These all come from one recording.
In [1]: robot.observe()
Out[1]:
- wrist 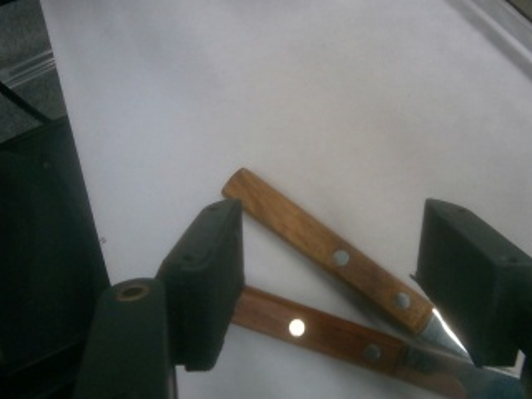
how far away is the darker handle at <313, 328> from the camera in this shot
Looks like 0.129 m.
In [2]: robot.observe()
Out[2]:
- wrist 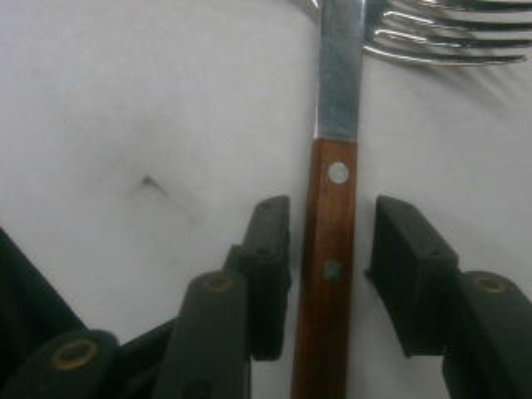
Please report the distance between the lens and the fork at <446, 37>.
0.107 m from the camera.
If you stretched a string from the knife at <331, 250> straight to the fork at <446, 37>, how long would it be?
About 0.077 m.
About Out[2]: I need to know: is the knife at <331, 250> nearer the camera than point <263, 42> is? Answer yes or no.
yes
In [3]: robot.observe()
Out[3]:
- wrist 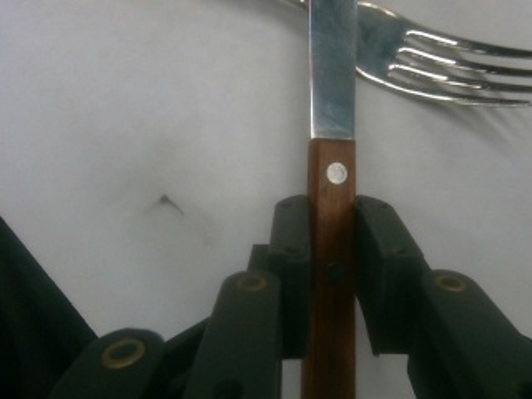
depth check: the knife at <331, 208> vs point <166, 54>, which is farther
Point <166, 54> lies farther out.
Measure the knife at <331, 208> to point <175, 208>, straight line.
approx 0.059 m
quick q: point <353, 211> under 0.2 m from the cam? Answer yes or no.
yes
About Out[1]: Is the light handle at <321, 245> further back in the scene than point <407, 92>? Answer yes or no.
no
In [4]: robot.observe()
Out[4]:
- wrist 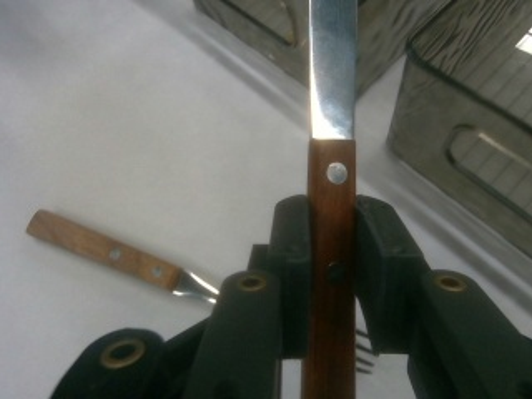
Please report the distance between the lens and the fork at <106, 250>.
0.202 m or so.
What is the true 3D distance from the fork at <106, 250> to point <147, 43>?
Around 0.156 m.
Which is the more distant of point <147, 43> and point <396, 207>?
Point <147, 43> is the more distant one.
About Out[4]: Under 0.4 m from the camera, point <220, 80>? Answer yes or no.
yes
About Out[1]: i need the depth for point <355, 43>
That's 0.193 m.
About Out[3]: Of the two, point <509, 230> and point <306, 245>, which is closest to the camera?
Point <306, 245>, it seems.
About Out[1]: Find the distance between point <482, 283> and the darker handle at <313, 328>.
roughly 0.073 m
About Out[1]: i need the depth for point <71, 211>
0.234 m.
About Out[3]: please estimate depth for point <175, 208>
0.123 m from the camera.
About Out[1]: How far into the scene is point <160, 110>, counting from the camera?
Roughly 0.200 m from the viewpoint.
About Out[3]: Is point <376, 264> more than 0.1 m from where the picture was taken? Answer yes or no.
no
